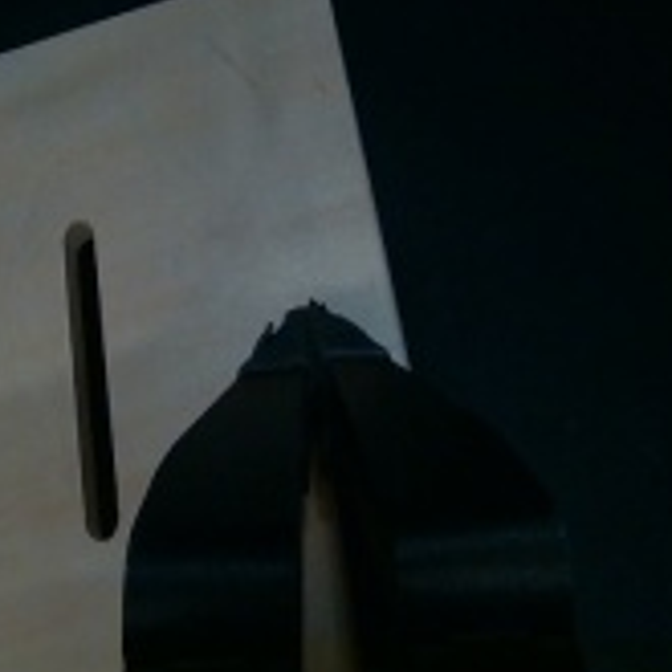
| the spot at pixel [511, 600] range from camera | 3.0 inches |
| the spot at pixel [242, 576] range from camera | 2.8 inches |
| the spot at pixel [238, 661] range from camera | 2.8 inches |
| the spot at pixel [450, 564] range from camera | 3.0 inches |
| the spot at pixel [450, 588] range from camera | 3.0 inches |
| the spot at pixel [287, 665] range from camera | 2.9 inches |
